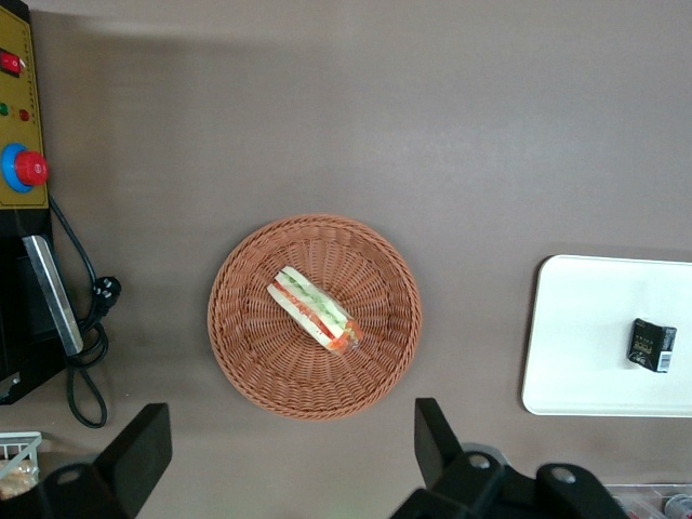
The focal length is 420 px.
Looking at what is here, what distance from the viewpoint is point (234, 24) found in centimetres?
56.7

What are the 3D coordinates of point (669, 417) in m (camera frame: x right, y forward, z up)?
(0.551, 0.717, -0.263)

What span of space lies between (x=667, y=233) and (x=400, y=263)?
1.471 ft

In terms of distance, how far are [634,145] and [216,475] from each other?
0.829m

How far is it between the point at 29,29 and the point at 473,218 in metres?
0.651

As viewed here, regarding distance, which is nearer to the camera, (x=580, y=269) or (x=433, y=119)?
(x=433, y=119)

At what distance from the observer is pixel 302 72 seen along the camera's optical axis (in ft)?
1.913

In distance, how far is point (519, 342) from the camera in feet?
2.206

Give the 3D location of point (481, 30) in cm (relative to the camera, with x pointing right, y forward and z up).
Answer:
(19.0, 59.5, 33.5)

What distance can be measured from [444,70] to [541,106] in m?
0.155

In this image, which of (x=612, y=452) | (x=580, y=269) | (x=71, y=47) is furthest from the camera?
(x=612, y=452)

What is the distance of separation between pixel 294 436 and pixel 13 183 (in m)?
0.512

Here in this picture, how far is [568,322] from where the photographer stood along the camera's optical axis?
0.671 metres

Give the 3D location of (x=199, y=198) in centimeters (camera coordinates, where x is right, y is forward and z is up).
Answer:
(-21.3, 59.6, 9.5)

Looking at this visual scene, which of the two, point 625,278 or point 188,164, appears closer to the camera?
point 188,164

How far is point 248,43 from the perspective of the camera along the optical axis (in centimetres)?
57.2

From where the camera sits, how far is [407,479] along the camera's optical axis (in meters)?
0.692

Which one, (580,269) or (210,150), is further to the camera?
(580,269)

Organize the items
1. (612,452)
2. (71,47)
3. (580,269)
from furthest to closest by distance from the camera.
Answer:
(612,452) > (580,269) > (71,47)

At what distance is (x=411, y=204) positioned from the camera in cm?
62.4

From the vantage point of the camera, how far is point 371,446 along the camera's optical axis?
2.224ft

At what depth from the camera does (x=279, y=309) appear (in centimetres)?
61.3

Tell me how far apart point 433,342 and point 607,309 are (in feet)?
0.952
